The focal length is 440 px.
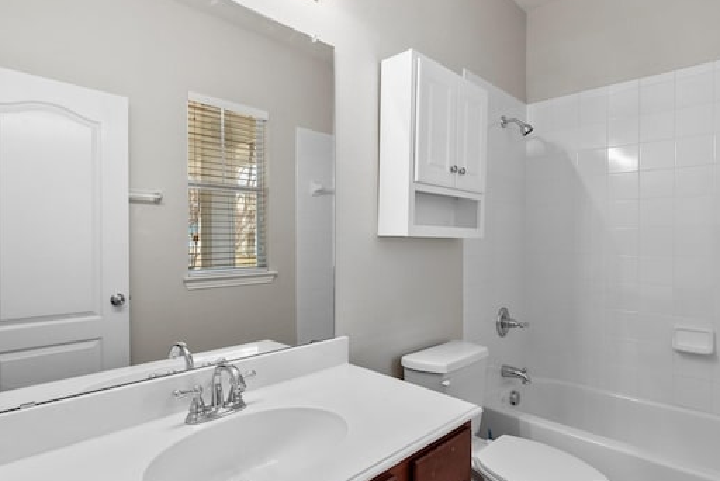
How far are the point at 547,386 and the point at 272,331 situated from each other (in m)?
1.89

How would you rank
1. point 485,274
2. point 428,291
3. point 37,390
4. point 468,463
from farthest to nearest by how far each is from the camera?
1. point 485,274
2. point 428,291
3. point 468,463
4. point 37,390

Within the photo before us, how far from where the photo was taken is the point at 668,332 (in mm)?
2202

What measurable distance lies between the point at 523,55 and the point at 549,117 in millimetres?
420

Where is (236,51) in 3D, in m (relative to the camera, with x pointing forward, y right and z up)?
(1.24, -0.35, 0.53)

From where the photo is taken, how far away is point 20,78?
0.89 meters

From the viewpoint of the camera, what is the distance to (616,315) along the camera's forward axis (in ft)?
7.74

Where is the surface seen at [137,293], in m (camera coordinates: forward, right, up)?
(1.05, -0.53, -0.13)

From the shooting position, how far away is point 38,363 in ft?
3.03

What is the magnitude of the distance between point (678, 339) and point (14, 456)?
101 inches

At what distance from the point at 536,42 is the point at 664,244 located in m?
1.36

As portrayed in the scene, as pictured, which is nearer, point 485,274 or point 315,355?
point 315,355

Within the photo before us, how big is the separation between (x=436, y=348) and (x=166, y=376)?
1118mm

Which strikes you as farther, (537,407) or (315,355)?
(537,407)

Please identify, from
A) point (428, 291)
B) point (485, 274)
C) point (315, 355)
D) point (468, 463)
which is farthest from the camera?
point (485, 274)

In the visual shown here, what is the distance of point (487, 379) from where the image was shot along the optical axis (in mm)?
2246

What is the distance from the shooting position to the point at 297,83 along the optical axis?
4.57 feet

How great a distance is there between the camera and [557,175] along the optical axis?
8.40ft

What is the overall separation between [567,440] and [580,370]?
2.49 ft

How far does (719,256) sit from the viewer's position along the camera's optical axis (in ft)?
6.78

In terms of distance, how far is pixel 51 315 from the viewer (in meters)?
0.93

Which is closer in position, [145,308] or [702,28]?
[145,308]

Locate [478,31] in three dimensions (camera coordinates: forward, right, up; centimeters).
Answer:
(225, 60, 106)
